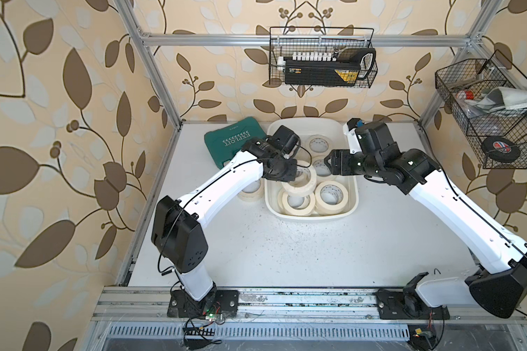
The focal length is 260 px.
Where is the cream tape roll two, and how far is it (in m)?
(331, 209), 0.880 m
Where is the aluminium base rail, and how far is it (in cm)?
(264, 312), 74.3 cm
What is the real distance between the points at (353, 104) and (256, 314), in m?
0.906
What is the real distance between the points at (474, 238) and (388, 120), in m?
0.897
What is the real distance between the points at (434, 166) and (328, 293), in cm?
51.9
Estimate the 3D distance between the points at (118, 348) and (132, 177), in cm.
50.2
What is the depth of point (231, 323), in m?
0.726
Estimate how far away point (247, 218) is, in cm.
92.5
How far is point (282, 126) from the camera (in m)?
0.651
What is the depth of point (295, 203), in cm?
96.0
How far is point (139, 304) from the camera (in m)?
0.771
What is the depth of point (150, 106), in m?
1.048
